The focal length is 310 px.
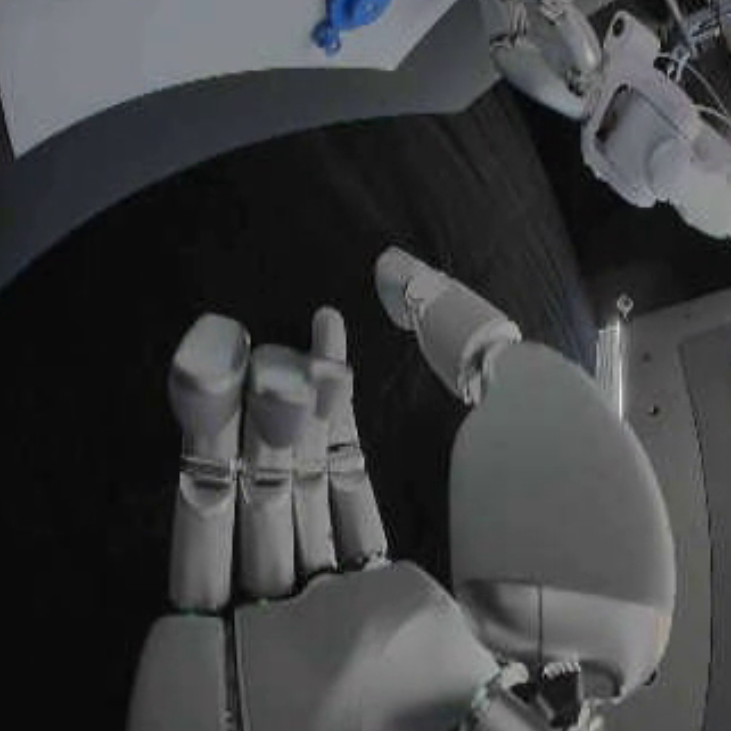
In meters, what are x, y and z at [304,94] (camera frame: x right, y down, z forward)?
(-0.071, -0.237, 0.285)

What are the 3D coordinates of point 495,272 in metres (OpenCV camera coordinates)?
(0.609, -0.361, 1.341)

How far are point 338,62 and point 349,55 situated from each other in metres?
0.013

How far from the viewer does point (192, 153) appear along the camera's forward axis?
243 mm

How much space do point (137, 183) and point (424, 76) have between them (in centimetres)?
42.8

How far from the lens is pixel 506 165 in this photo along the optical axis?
1637 millimetres

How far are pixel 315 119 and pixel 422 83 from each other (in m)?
0.214

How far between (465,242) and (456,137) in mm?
469

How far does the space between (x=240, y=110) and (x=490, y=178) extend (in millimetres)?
1562

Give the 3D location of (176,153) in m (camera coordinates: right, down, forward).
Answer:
(-0.173, -0.154, 0.225)

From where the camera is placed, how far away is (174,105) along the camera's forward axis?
0.177m

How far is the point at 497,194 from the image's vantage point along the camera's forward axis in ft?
4.825

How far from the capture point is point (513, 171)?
169.8 centimetres

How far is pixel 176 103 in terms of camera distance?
177mm

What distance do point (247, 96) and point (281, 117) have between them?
7.4cm

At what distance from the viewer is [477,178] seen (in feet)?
4.410

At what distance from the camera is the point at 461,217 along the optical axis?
3.917 ft

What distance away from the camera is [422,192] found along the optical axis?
1.043 meters
